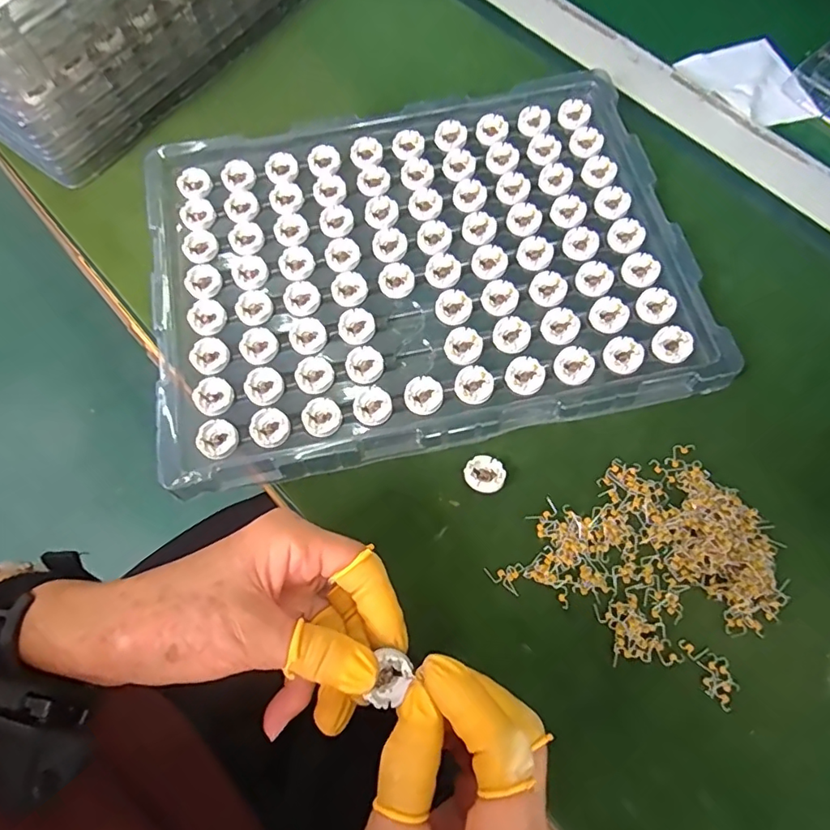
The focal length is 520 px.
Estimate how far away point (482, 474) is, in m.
0.30
